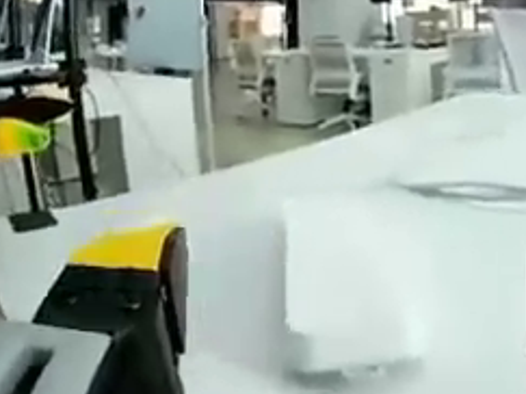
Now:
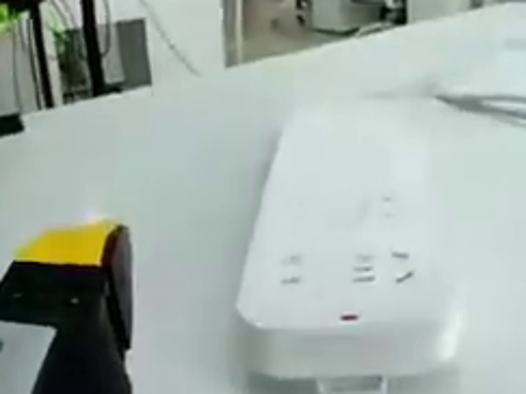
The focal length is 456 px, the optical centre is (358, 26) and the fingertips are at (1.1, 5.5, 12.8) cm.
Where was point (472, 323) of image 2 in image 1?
[437, 366]
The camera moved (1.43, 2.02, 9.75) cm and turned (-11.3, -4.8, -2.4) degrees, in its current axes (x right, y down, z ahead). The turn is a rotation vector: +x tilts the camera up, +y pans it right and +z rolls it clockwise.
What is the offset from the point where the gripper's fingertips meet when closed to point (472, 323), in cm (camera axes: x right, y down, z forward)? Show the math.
In image 1: (437, 366)
Lens distortion: too large to triangulate
Estimated depth: about 15.1 cm
Right of the camera: about 4.6 cm
Down from the camera: about 12.0 cm
From the fingertips = (right, down, depth) - fingertips = (4.6, 12.0, 15.1) - (1.1, 5.5, 12.8) = (3.5, 6.5, 2.3) cm
Between the fingers? no
